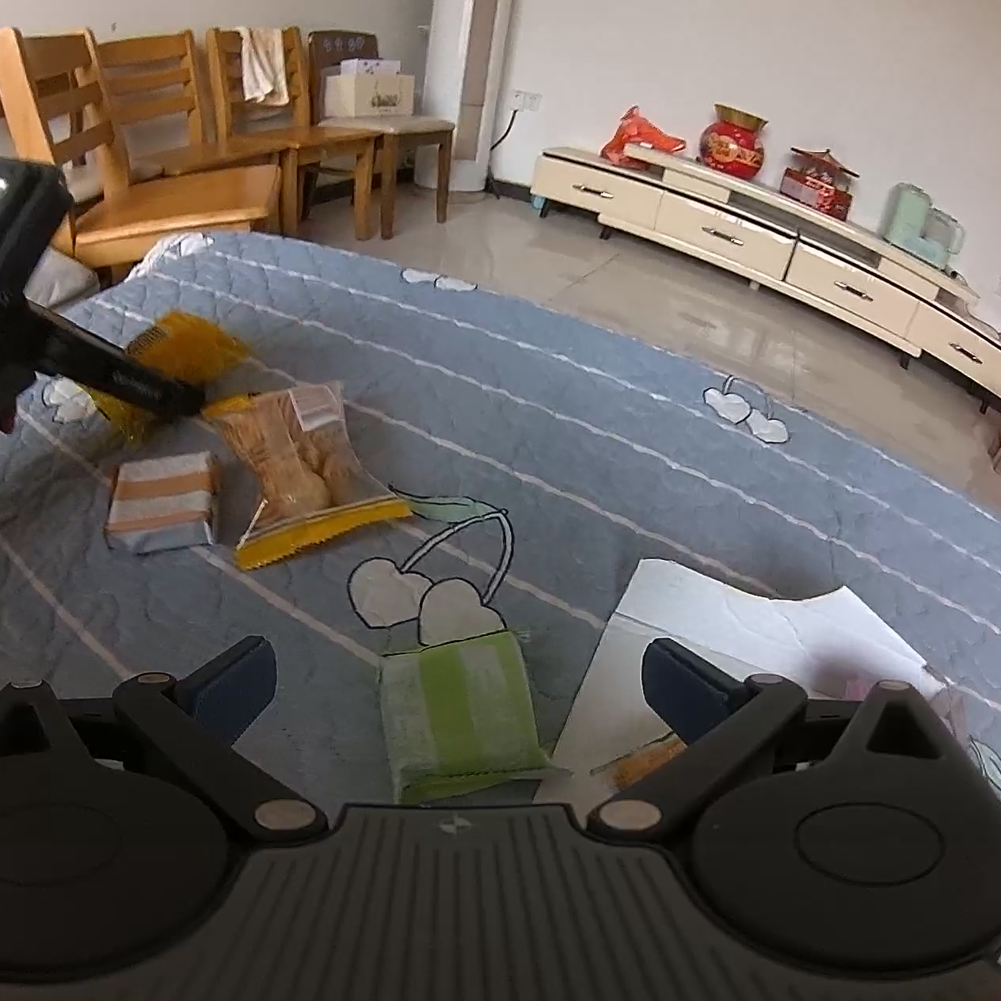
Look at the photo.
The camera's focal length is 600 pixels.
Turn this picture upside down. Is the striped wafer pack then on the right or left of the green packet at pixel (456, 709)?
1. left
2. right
2

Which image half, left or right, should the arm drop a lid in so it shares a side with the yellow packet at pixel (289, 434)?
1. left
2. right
1

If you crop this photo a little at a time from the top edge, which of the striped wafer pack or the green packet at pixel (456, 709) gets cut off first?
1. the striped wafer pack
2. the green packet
1

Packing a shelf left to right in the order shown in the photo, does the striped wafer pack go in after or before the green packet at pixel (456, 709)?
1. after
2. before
2

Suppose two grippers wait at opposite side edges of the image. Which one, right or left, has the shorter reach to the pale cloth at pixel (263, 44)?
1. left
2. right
1

